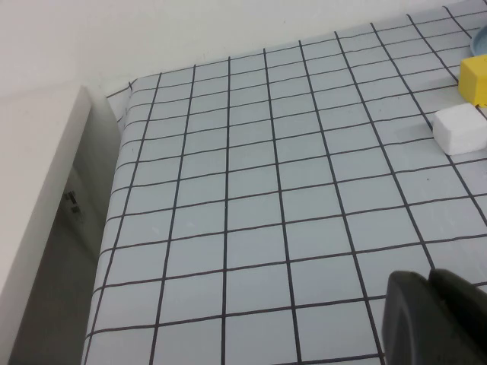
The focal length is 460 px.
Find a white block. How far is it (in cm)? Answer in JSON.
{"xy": [459, 125], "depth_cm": 37.6}
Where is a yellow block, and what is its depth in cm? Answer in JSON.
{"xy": [472, 85], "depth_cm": 42.3}
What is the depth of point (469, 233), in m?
0.322
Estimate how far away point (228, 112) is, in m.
0.505
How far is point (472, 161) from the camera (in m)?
0.375
